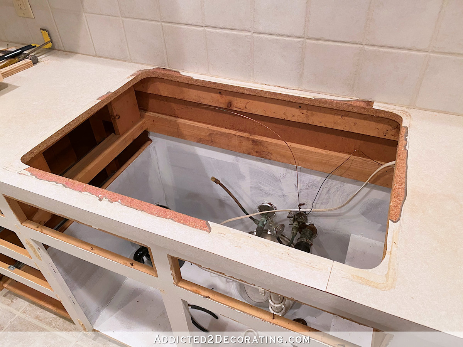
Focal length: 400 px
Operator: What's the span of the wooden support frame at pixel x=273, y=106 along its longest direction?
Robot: It's 0.730 meters long.
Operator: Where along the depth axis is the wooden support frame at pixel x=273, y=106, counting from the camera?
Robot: Roughly 1.108 meters.
